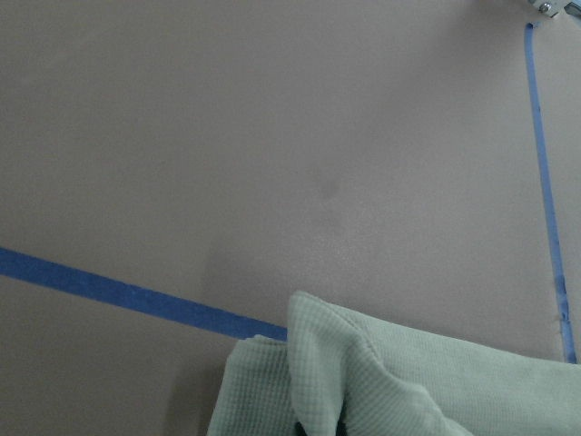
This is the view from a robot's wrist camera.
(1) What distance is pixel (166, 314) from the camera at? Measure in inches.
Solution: 7.0 inches from the camera.
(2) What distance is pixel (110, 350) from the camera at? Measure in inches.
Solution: 6.5 inches from the camera.
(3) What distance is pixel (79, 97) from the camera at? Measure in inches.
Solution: 7.9 inches from the camera.
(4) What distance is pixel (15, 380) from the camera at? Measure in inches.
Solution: 5.9 inches from the camera.
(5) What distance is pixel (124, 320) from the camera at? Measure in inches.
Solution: 6.8 inches from the camera.
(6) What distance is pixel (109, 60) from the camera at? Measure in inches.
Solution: 8.4 inches from the camera.
